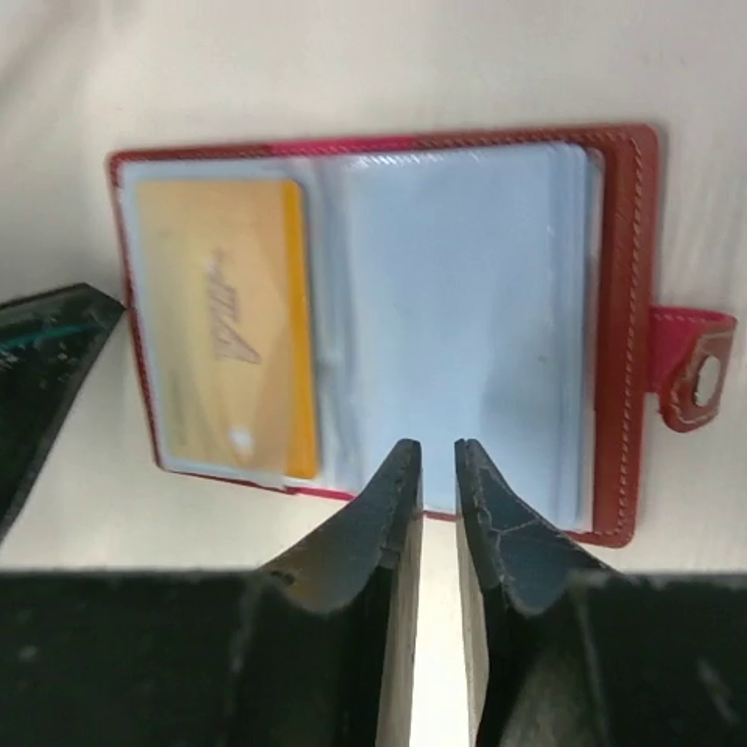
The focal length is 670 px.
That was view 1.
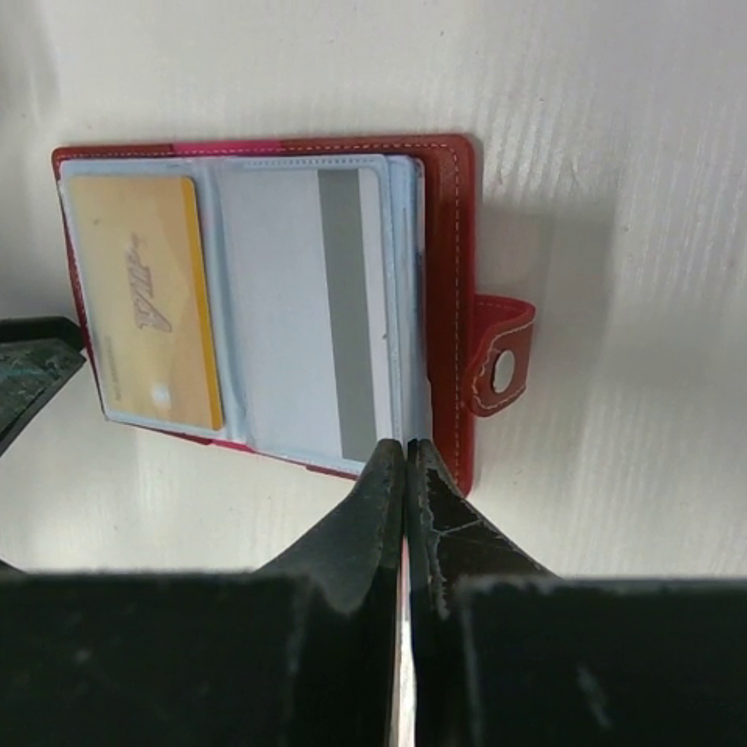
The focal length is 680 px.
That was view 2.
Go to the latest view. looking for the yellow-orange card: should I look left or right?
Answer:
Left
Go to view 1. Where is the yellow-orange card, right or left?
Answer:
Left
